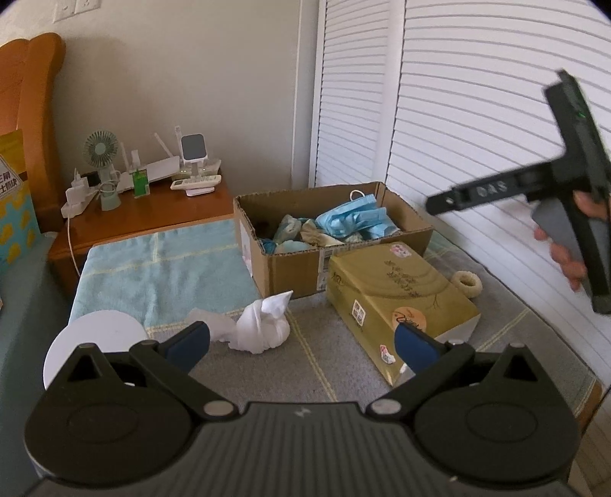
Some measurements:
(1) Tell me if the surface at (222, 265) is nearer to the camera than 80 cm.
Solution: yep
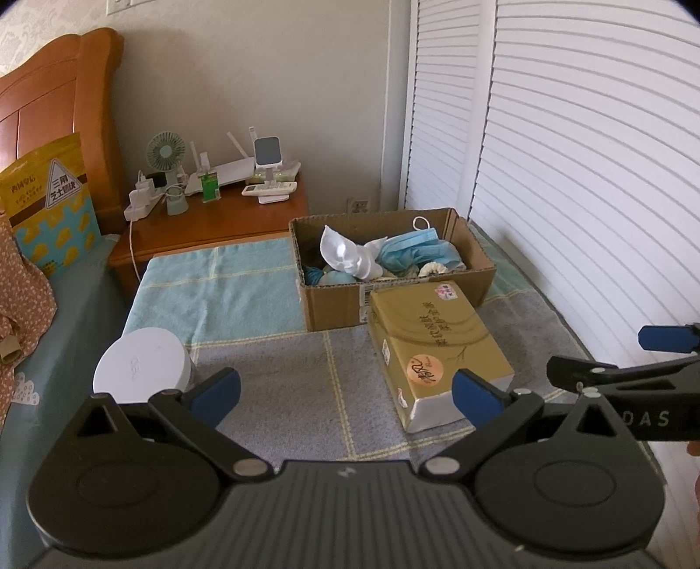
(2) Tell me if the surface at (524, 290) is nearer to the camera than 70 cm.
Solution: yep
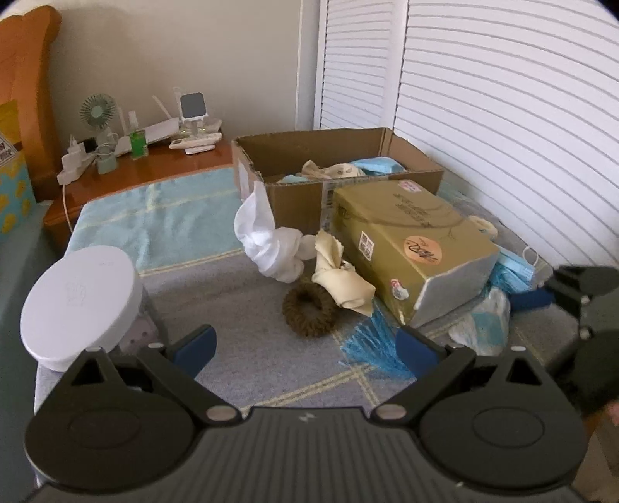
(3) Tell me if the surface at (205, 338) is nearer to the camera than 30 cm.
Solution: yep
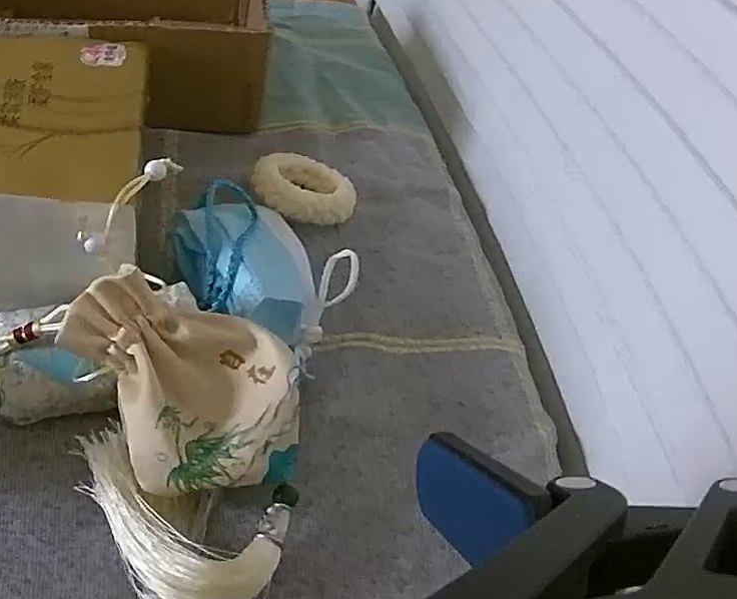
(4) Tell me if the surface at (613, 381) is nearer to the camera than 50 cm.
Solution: yep
